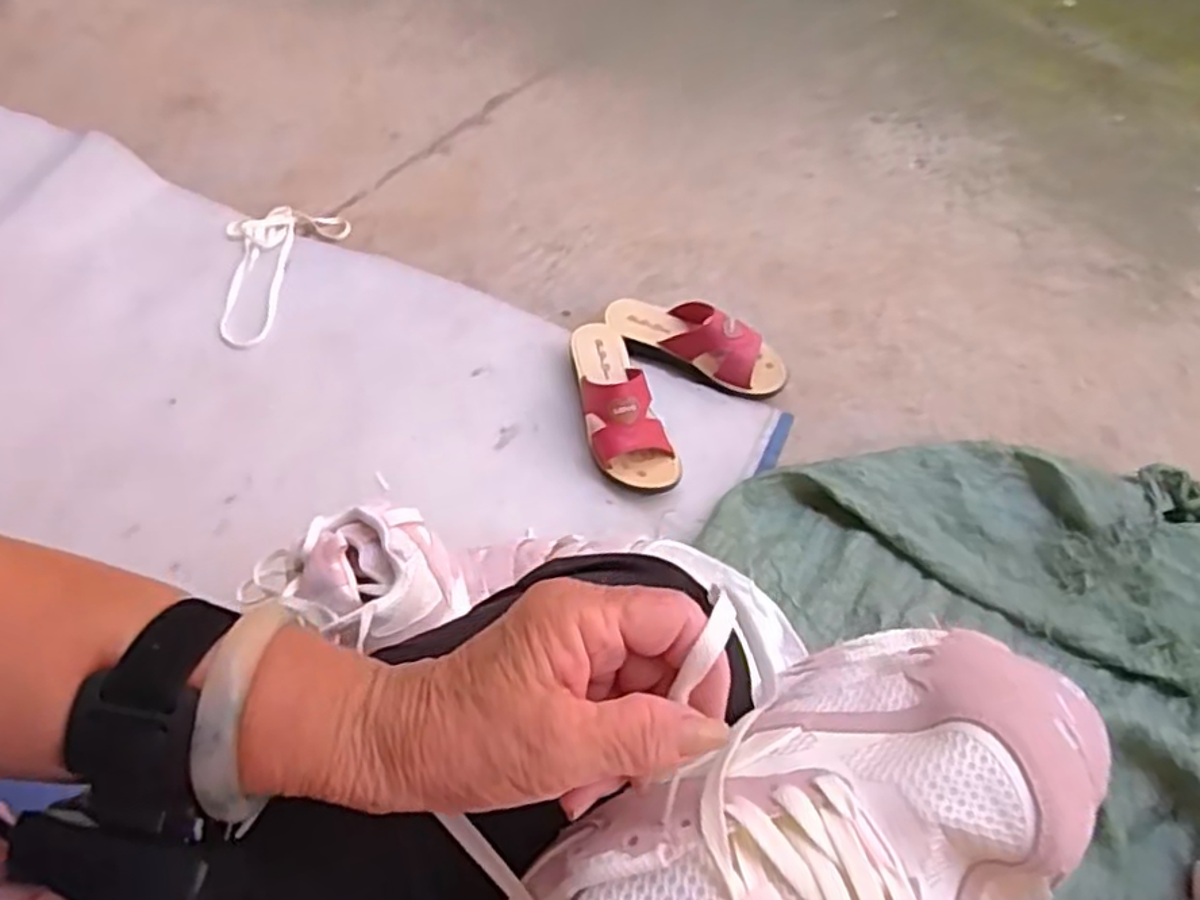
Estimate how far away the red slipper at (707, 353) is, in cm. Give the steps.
Opposite edges: (614, 301), (785, 384)
True size across the line of sight ≈ 23.1 cm
Size in pixels = √((785 − 614)² + (384 − 301)²) = 190 px
Focal length ≈ 820 px
Depth = focal length × true size / size in pixels = 820 × 23.1 / 190 = 99.7 cm
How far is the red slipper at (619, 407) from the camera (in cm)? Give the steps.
Opposite edges: (583, 325), (652, 492)
True size across the line of sight ≈ 20.5 cm
Size in pixels = √((652 − 583)² + (492 − 325)²) = 181 px
Depth = focal length × true size / size in pixels = 820 × 20.5 / 181 = 92.9 cm
